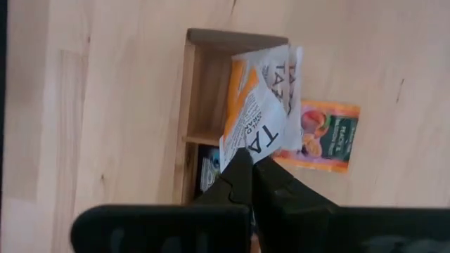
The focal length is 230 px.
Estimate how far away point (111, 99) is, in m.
0.235
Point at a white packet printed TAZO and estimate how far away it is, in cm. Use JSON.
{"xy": [269, 67], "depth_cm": 14.8}
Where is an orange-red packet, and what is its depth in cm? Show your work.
Pixel: (330, 118)
Endpoints: (309, 168), (323, 102)
Size in pixels = √((323 - 309)² + (168 - 102)²) = 67 px
Physical size ≈ 6.5 cm
Distance = focal length · physical size / size in pixels = 230 · 6.5 / 67 = 22.3 cm
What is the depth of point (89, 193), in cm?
25.4
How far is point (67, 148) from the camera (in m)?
0.249
